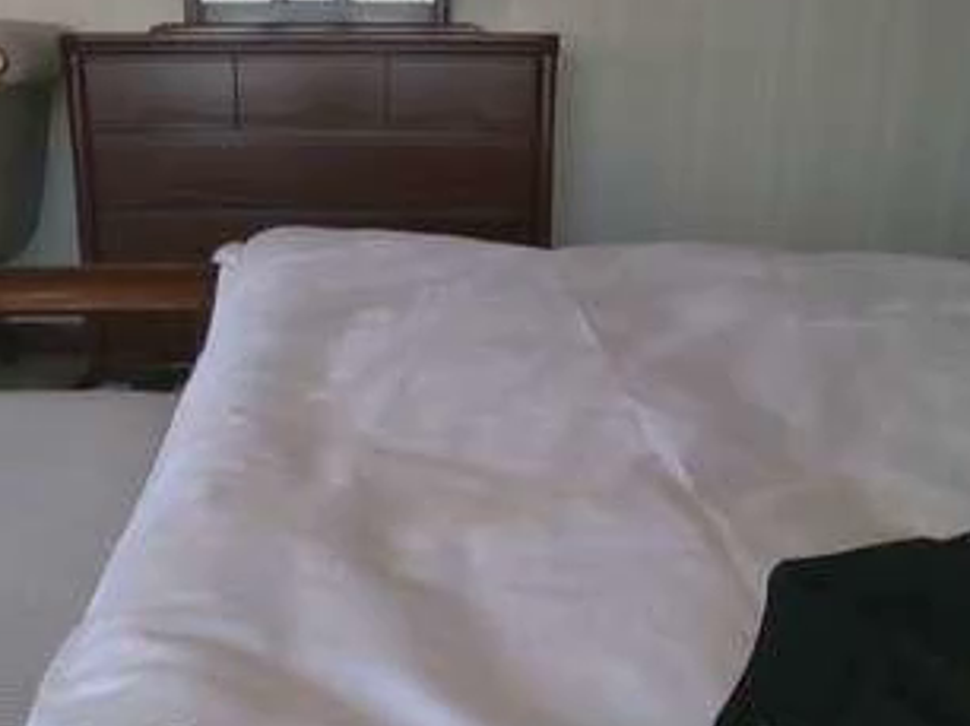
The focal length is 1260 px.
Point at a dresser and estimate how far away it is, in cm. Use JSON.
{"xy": [220, 137], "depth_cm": 288.6}
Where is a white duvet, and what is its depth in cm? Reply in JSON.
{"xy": [473, 502], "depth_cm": 67.3}
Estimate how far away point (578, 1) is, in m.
3.27
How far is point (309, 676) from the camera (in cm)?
49.5
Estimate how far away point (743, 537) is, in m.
0.60
